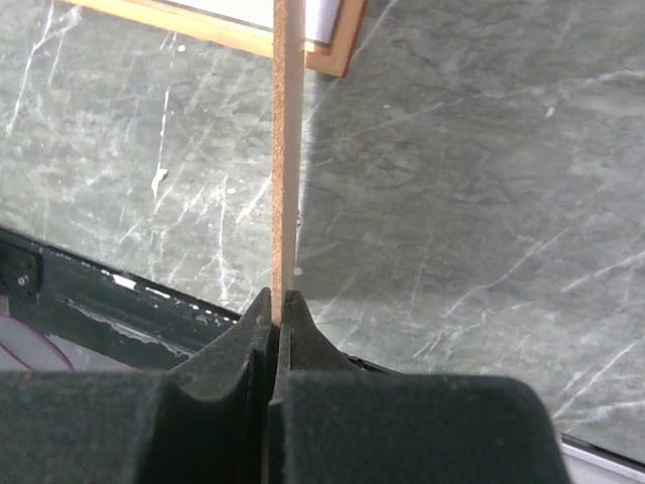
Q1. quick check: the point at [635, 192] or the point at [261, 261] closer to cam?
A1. The point at [635, 192] is in front.

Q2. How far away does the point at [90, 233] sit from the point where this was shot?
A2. 0.497 m from the camera.

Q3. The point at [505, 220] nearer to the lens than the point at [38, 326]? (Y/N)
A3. Y.

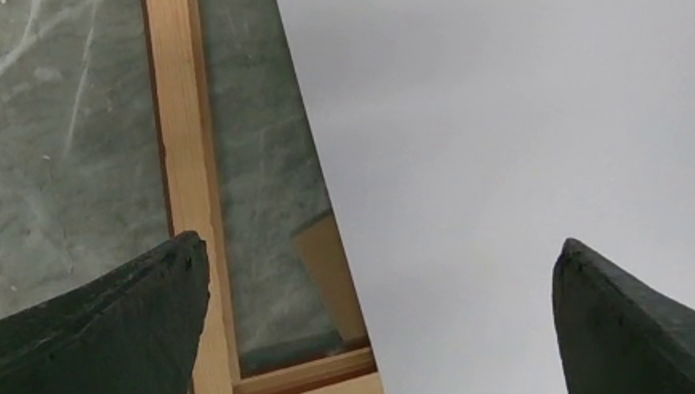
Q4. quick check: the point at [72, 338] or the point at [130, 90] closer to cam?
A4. The point at [72, 338] is in front.

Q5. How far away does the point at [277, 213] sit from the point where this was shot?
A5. 0.304 m from the camera.

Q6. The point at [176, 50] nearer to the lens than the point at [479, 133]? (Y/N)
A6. Y.

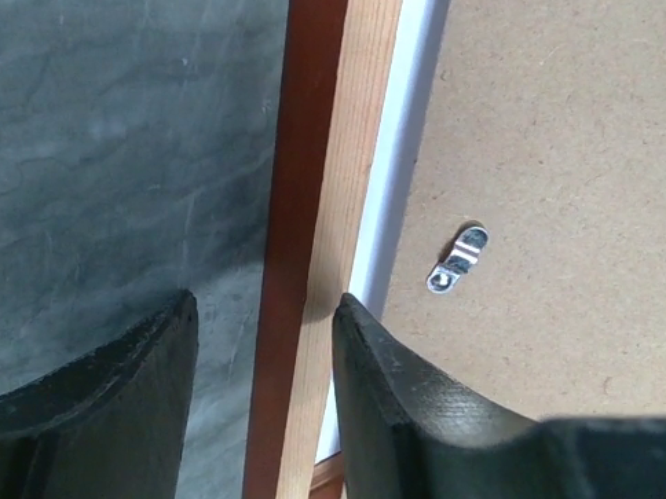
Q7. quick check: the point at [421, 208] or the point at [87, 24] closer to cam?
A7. The point at [87, 24] is in front.

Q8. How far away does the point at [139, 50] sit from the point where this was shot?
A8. 0.109 m from the camera.

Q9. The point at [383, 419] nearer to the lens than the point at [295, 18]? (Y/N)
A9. Y.

